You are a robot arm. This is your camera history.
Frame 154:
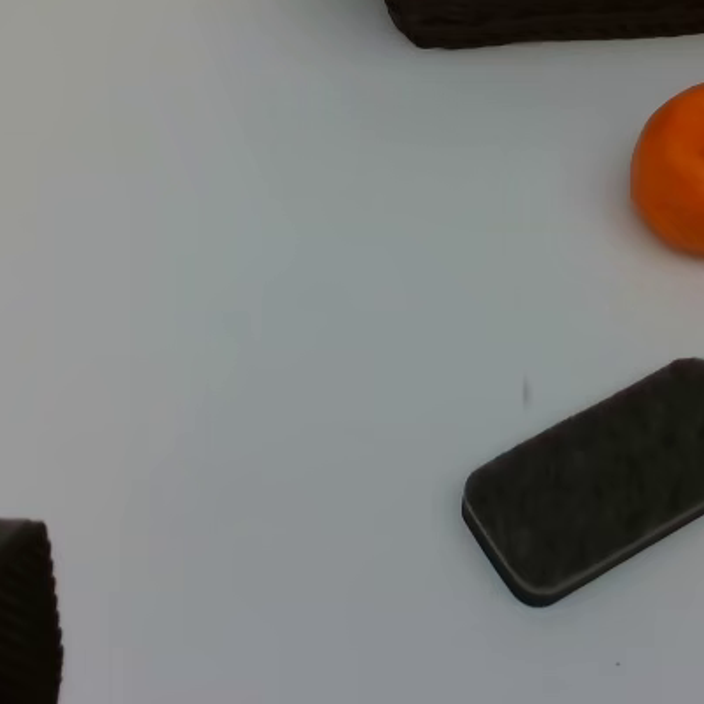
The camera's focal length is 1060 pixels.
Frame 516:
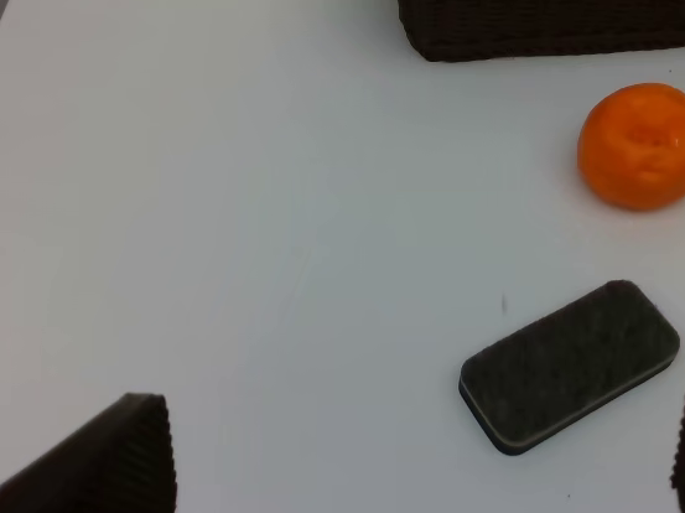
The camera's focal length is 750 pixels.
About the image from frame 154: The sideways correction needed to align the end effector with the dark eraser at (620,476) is 8.2cm to the right.
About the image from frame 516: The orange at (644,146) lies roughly 33.3cm from the fingertips.
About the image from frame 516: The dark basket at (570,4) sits 41.0cm from the gripper's fingertips.
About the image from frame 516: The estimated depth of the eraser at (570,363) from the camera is 37.9cm.
